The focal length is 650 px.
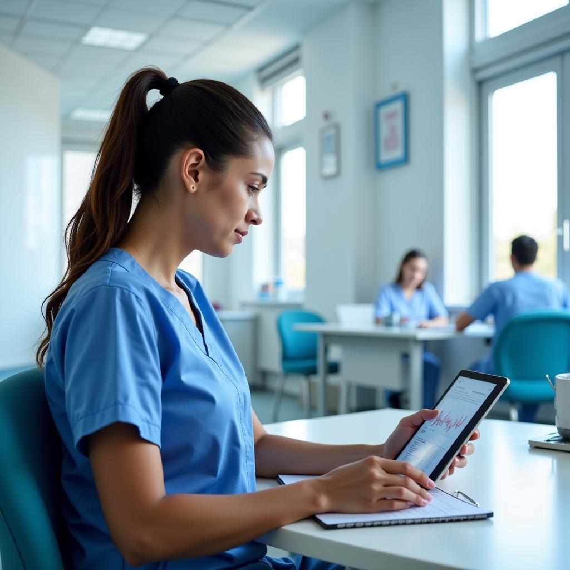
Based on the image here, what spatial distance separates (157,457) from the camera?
0.73 m

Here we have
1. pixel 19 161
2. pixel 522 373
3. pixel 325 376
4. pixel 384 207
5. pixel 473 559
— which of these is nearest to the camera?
pixel 473 559

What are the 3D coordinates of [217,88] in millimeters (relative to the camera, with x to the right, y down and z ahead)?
(-98, -286, 947)

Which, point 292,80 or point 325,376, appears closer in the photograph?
point 325,376

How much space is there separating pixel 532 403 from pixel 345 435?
2.32 meters

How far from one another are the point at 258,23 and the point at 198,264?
10.8 feet

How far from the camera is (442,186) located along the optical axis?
438cm

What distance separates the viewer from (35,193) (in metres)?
6.45

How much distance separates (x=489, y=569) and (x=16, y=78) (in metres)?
6.48

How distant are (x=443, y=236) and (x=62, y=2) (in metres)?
3.19

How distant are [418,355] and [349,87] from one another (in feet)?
8.21

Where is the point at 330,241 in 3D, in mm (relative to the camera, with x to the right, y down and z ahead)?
(374, -360, 5371)

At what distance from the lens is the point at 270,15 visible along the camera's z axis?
518cm

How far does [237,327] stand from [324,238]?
1.52 meters

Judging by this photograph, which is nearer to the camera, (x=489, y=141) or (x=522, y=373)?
(x=522, y=373)

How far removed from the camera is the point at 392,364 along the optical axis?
3.54 metres

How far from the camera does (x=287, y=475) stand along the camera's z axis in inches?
39.4

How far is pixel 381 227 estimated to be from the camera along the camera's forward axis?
5.08 meters

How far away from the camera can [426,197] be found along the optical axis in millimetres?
4559

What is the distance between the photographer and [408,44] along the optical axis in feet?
15.4

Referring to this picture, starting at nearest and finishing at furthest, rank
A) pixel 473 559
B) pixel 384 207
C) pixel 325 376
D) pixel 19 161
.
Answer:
1. pixel 473 559
2. pixel 325 376
3. pixel 384 207
4. pixel 19 161

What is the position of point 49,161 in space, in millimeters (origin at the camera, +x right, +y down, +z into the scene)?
(-2378, -1252, 6586)
